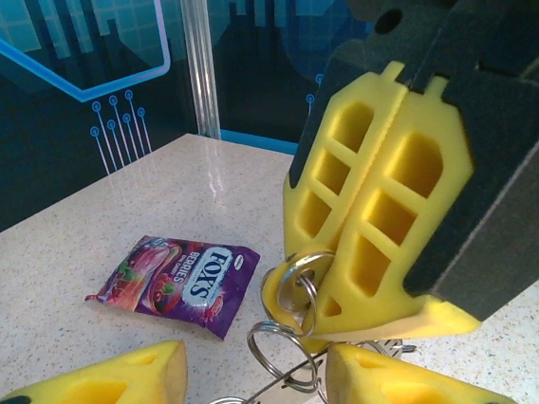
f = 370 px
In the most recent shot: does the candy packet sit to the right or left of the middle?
left
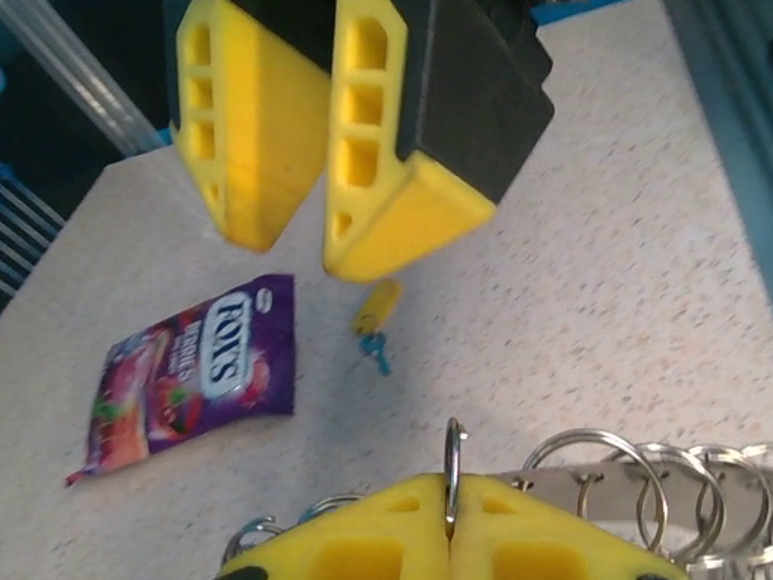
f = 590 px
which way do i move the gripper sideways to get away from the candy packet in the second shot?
right
